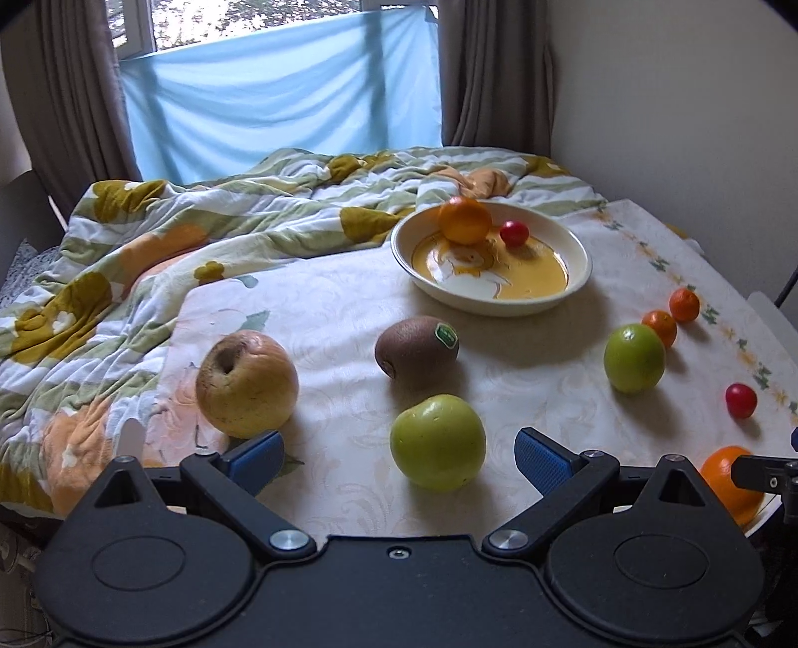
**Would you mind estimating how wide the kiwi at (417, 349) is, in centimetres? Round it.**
6 centimetres

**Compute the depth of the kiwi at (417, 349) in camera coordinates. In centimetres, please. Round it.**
25 centimetres

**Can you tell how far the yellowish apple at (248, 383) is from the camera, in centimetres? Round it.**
21 centimetres

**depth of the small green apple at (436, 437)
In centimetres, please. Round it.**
19 centimetres

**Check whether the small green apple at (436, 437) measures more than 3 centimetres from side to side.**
yes

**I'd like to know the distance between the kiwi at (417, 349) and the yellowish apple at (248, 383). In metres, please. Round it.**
0.11 metres

